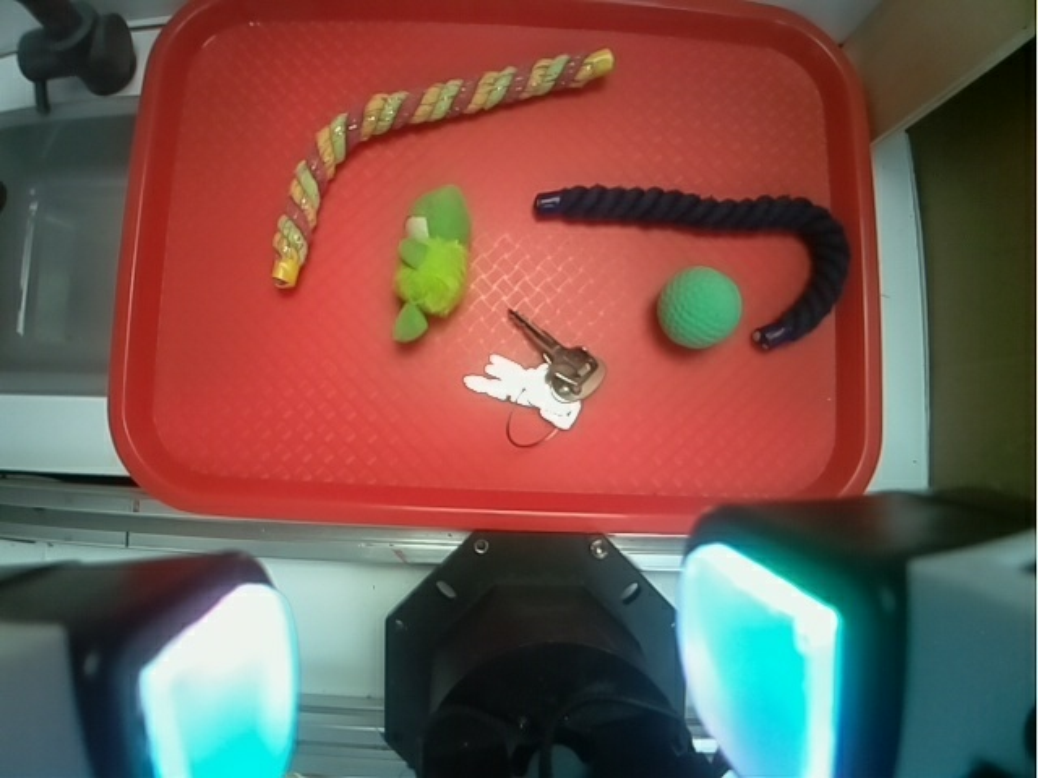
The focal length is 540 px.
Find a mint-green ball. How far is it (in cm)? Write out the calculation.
Pixel: (701, 308)
Edges: (657, 307), (742, 307)
Apparent size = 742 - 657 = 85 px
Actual size: about 3.9 cm
Depth = focal length * actual size / apparent size = 540 * 3.9 / 85 = 24.8 cm
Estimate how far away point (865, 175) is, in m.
0.284
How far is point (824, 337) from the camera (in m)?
0.288
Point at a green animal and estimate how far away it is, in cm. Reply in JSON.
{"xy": [430, 261], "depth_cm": 24.7}
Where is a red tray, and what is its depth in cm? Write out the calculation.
Pixel: (488, 480)
Edges: (120, 265), (875, 265)
Apparent size = 875 - 120 = 755 px
Actual size: about 40.3 cm
Depth = focal length * actual size / apparent size = 540 * 40.3 / 755 = 28.8 cm
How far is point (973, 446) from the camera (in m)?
0.277
